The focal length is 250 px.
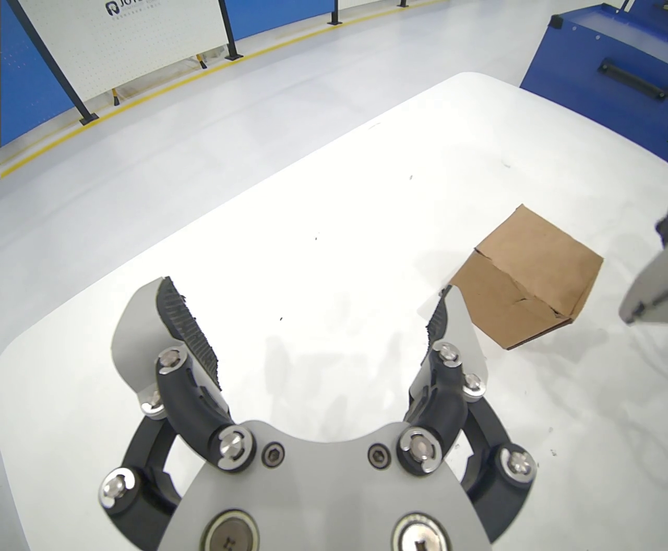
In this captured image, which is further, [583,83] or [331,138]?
[331,138]

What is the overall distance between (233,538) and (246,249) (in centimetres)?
28.2

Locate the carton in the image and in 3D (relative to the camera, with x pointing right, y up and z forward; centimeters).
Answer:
[527, 282], at (15.5, -0.1, 18.5)

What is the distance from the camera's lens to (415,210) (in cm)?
33.1

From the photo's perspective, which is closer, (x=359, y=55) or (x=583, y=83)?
(x=583, y=83)

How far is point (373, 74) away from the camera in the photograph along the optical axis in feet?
6.599

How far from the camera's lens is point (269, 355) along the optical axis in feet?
0.784

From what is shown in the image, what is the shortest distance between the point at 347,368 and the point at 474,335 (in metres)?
0.155

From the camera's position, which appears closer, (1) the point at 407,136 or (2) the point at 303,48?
(1) the point at 407,136

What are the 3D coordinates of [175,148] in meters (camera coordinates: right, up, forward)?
(-0.958, 0.853, 1.560)

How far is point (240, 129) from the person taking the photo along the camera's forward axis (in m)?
1.641

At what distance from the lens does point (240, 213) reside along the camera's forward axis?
33.4 centimetres

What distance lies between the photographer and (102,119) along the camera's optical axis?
180.4 cm

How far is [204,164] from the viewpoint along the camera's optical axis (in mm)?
1465

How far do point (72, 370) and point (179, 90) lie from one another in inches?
102.40

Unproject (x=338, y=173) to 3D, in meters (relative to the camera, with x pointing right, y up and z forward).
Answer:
(0.021, 0.161, 0.371)

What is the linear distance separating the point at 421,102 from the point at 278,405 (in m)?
0.575

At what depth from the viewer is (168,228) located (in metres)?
1.231
